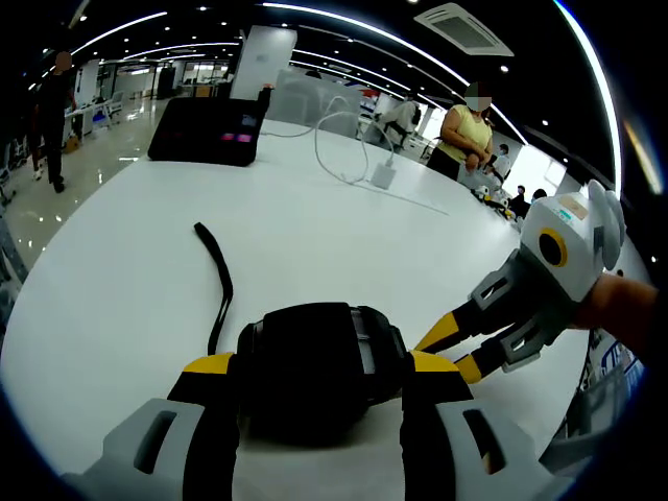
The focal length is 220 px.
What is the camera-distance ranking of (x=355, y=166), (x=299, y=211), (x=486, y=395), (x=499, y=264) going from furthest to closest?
(x=355, y=166) > (x=499, y=264) > (x=299, y=211) > (x=486, y=395)

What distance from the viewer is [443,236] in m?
0.410

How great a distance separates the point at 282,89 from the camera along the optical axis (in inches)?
33.62

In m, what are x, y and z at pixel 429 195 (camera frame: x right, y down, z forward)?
(0.317, -0.178, 0.612)

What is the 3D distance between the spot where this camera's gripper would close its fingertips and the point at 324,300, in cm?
9.1

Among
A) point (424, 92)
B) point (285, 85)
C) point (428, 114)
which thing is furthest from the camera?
point (428, 114)

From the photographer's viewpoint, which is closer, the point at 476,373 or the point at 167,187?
the point at 476,373

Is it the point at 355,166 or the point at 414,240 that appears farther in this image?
the point at 355,166

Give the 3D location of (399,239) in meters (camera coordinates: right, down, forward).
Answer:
(0.115, -0.022, 0.336)

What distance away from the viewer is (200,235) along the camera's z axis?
8.25 inches

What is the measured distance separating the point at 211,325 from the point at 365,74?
6.701 metres

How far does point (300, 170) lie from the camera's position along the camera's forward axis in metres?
0.431

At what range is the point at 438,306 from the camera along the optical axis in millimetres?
244

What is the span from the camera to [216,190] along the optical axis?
29.2 centimetres

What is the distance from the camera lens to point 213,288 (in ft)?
0.576

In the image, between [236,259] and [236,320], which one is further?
[236,259]

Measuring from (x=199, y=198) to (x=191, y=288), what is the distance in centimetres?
15.7

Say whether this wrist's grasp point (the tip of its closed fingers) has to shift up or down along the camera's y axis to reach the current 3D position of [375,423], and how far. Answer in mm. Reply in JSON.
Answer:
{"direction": "down", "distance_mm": 69}

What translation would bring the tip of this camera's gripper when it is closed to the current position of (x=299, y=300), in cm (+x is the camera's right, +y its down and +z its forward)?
(-2.9, -1.6, 8.2)

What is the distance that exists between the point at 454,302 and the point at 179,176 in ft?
1.529

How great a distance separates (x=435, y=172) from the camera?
107.8 centimetres

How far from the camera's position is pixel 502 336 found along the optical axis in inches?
4.68

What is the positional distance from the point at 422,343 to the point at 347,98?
1.204 meters

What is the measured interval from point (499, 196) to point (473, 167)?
0.856 ft

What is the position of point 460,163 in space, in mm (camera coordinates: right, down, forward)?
(891, -597, 1179)

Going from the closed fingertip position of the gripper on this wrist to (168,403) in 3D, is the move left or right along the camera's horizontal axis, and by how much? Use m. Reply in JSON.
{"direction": "left", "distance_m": 0.060}

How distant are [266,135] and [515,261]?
692mm
